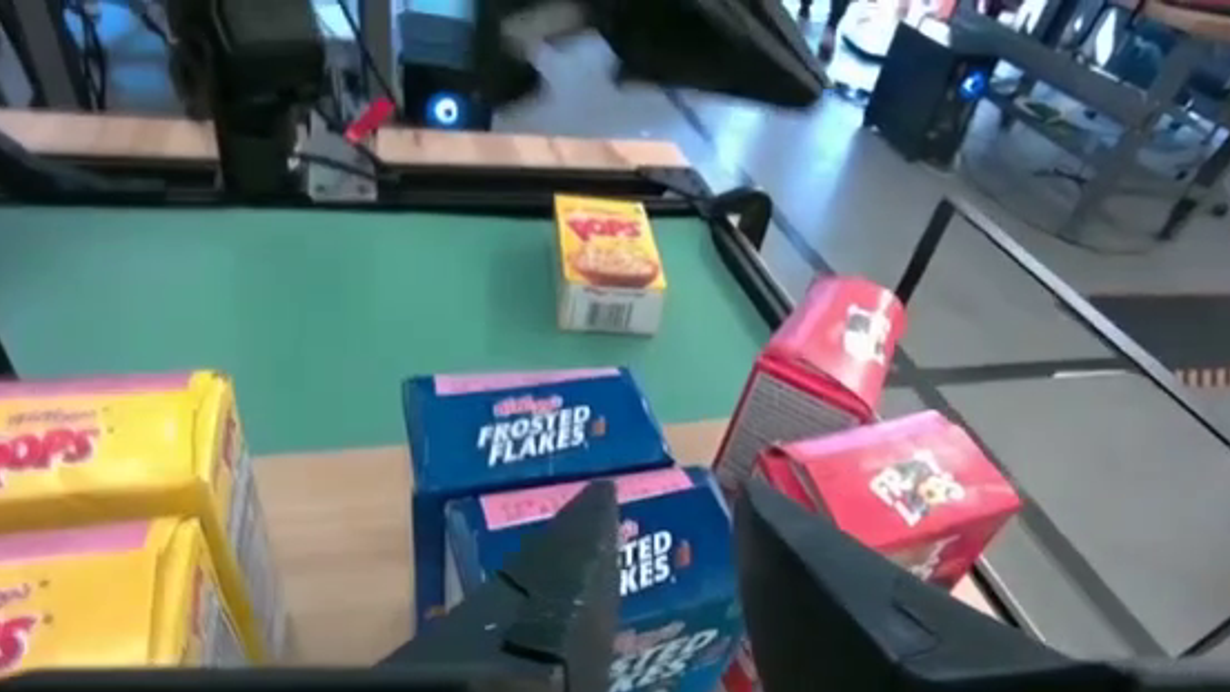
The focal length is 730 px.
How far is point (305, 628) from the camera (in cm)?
27.5
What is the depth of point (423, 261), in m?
0.538
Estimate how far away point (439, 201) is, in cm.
59.0
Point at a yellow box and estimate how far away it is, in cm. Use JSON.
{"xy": [610, 259], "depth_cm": 51.2}
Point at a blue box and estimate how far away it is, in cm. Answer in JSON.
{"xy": [506, 430], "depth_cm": 19.7}
